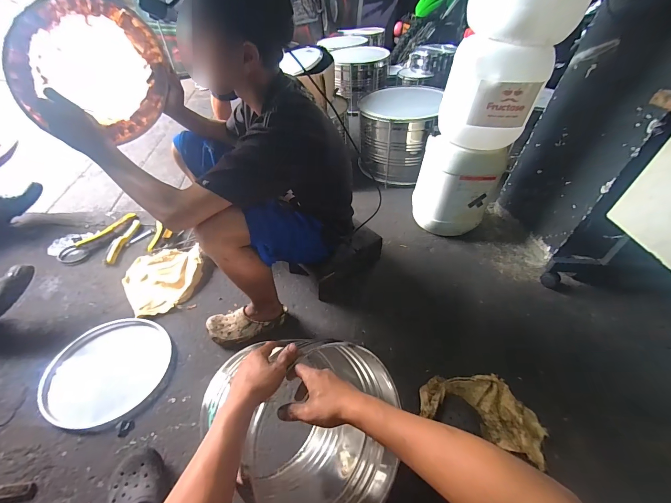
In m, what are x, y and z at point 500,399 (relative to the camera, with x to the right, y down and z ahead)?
(0.436, 0.391, 0.809)

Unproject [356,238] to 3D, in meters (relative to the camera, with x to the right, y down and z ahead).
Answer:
(0.075, -0.048, 1.117)

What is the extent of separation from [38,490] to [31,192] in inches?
43.11

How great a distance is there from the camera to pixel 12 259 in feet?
3.778

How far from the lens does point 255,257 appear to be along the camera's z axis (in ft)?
2.412

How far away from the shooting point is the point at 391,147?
1.664m

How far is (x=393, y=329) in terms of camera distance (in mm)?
1015

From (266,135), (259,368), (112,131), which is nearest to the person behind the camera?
(259,368)

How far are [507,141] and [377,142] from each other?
79.6 centimetres

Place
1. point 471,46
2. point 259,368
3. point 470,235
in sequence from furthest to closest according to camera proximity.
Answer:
point 470,235 → point 471,46 → point 259,368

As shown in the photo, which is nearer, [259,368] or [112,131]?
[259,368]

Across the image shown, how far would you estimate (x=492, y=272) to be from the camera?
1.199 m

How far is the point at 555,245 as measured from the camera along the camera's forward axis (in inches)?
46.12

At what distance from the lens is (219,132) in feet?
3.122

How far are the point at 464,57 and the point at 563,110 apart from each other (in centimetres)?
41.4

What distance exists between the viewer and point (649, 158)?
2.763 feet

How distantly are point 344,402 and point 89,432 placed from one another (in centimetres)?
74.3

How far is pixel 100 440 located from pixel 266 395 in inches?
24.11

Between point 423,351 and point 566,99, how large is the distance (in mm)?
1007

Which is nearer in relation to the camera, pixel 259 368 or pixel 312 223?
pixel 259 368

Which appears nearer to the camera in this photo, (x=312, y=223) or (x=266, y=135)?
(x=266, y=135)

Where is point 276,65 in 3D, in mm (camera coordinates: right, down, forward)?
(-130, -410, 673)

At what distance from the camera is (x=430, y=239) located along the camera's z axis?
52.86 inches
